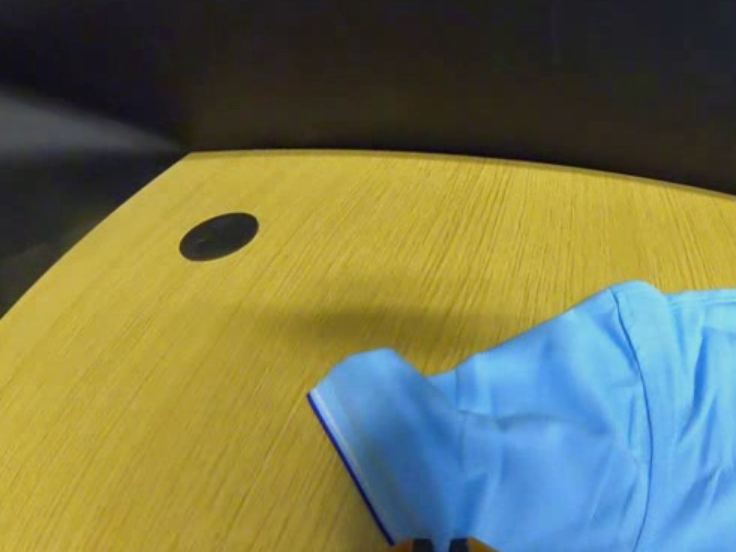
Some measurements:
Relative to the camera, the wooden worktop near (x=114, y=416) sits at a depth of 19.3cm.
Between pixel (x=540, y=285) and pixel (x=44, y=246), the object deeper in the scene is pixel (x=44, y=246).
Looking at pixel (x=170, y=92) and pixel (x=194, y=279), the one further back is pixel (x=170, y=92).
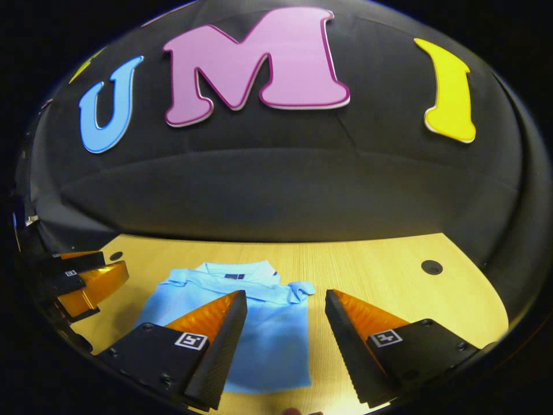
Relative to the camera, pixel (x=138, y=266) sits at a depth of 35.1cm.
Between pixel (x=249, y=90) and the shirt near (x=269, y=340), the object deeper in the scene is pixel (x=249, y=90).
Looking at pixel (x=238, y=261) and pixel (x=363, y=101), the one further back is pixel (x=238, y=261).
